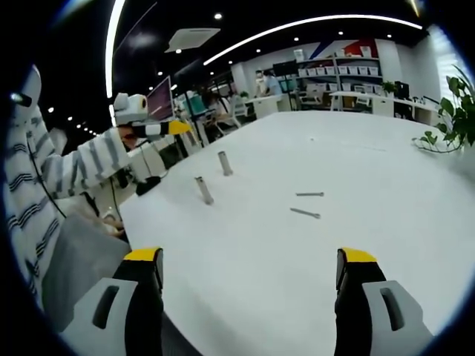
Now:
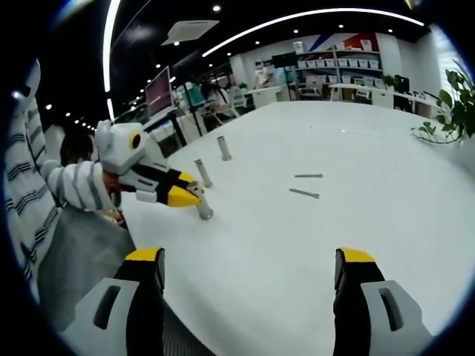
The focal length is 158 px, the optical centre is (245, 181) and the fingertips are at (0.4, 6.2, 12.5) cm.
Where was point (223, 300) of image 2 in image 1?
[223, 305]
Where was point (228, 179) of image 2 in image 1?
[229, 196]
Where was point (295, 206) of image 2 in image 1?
[296, 225]
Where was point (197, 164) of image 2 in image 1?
[197, 180]
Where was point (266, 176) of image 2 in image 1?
[267, 193]
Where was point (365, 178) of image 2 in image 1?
[366, 194]
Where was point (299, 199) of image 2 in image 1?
[300, 218]
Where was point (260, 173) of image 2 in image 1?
[261, 190]
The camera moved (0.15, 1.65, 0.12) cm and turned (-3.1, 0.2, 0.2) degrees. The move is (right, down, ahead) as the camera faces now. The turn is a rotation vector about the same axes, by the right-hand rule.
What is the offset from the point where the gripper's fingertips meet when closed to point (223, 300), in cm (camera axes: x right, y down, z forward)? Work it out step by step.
In image 1: (223, 305)
Lens distortion: too large to triangulate
Estimated depth ≈ 13.7 cm
Right of the camera ≈ -2.4 cm
Down from the camera ≈ 13.2 cm
From the fingertips = (right, down, depth) − fingertips = (-2.4, 13.2, 13.7) − (0.4, 6.2, 12.5) = (-2.8, 7.0, 1.2) cm
Between the fingers? no
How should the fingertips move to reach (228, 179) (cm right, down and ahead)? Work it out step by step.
In image 1: (229, 196)
Lens distortion: small
With the camera's turn undone = (229, 196) rotated by (3.1, -0.2, -0.2) degrees = (229, 187)
Disparity in y = 187 − 179 = 8 px, too small to triangulate
Estimated depth ≈ 33.7 cm
Right of the camera = (x − centre x) × depth ÷ focal length = (228 − 245) × 33.7 ÷ 158 = -3.6 cm
Down from the camera = (y − centre y) × depth ÷ focal length = (179 − 181) × 33.7 ÷ 158 = -0.4 cm
From the fingertips = (right, down, depth) − fingertips = (-3.6, -0.4, 33.7) − (0.4, 6.2, 12.5) = (-4.0, -6.6, 21.2) cm
Between the fingers? no
